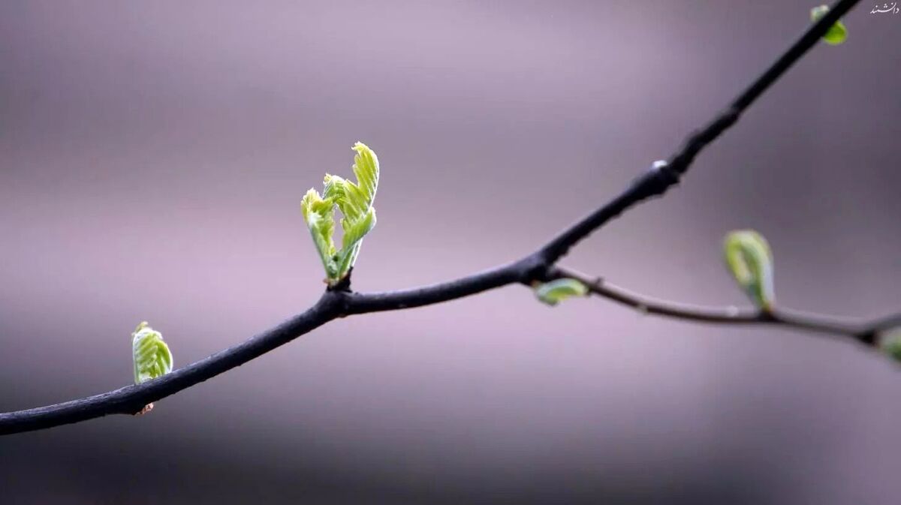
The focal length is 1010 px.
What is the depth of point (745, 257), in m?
0.159
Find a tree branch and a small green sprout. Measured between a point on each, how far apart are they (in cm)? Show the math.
Tree branch: at (729, 314), depth: about 15.6 cm
Small green sprout: at (351, 212), depth: about 20.0 cm
Offset across the image: about 6.5 cm
Depth offset = 20.0 - 15.6 = 4.4 cm
Total distance = sqrt(offset across the image^2 + depth offset^2) = sqrt(6.5^2 + 4.4^2) = 7.8 cm
